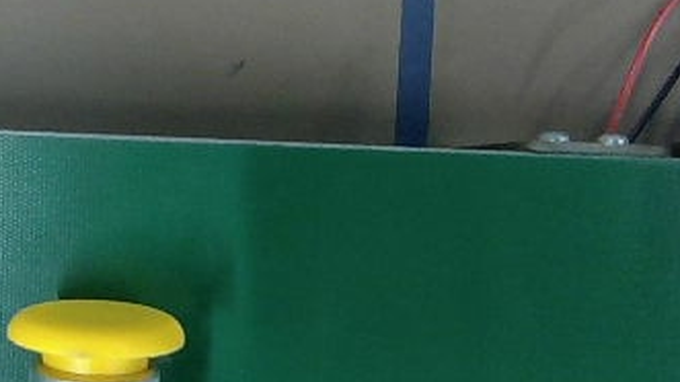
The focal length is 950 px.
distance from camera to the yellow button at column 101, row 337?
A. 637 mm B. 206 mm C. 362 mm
B. 206 mm

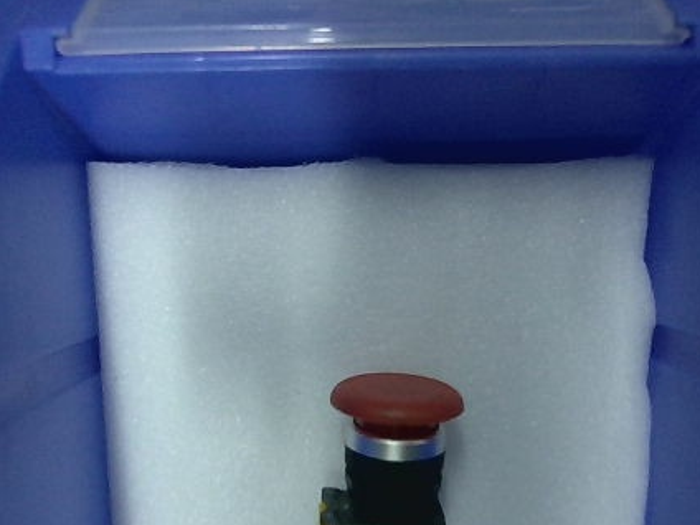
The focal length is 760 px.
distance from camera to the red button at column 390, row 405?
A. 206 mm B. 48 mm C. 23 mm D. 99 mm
A. 206 mm

